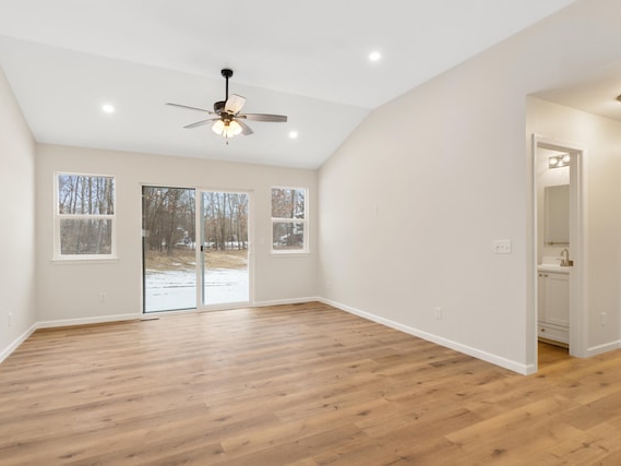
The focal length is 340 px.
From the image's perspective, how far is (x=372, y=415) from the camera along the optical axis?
7.84 ft

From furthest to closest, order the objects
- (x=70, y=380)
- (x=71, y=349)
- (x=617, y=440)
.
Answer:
(x=71, y=349)
(x=70, y=380)
(x=617, y=440)

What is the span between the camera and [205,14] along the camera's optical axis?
2.82 meters

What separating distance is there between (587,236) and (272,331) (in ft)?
12.2

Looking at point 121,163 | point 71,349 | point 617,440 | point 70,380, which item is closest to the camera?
point 617,440

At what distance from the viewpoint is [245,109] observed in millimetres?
4524

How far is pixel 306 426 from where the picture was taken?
7.42ft

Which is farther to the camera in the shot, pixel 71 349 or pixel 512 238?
pixel 71 349

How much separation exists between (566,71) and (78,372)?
5015 mm

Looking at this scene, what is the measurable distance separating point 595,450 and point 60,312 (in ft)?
19.3

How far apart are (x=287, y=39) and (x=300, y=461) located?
333 cm

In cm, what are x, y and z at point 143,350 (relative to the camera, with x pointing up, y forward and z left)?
(-131, 377, 185)

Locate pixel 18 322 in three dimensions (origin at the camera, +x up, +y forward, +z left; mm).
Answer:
(-1038, 3933, 3390)

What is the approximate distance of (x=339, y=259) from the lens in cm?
586

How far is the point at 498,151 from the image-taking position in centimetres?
327

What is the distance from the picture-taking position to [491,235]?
335 centimetres

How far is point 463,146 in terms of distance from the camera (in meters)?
3.61

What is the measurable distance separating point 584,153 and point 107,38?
189 inches

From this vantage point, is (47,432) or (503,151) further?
(503,151)

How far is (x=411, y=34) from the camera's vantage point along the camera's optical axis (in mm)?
3123

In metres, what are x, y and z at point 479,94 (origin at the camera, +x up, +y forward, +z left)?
(1.38, 3.43, -1.69)

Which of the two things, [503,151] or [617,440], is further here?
[503,151]

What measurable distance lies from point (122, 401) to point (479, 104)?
4.14 metres
